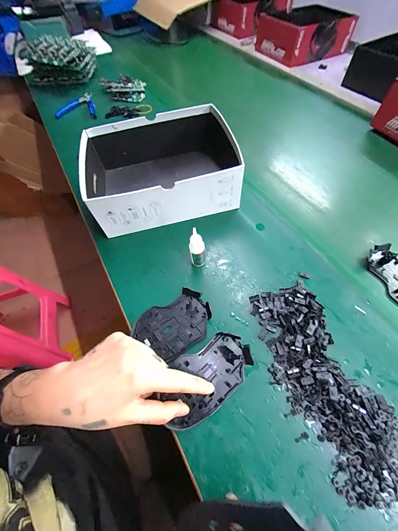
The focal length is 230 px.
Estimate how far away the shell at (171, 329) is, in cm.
31.3
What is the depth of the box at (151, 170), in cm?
42.1
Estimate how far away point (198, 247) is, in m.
0.327
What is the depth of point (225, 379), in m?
0.257
